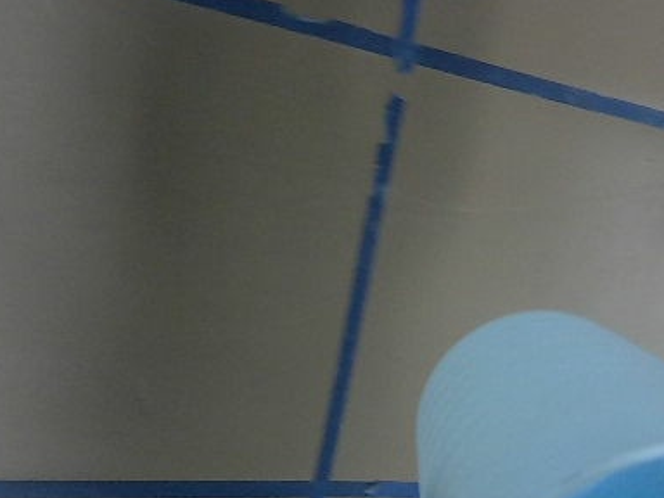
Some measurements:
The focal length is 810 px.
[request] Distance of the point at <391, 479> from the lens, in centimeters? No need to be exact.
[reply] 46 cm.
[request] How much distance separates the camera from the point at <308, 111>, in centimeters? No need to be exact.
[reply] 39 cm.
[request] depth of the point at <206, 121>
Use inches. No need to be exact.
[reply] 14 in.
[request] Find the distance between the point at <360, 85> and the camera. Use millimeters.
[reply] 397 mm.
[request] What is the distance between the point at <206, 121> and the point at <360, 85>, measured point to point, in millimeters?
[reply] 79 mm.
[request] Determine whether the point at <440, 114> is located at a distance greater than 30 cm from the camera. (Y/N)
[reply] Y.
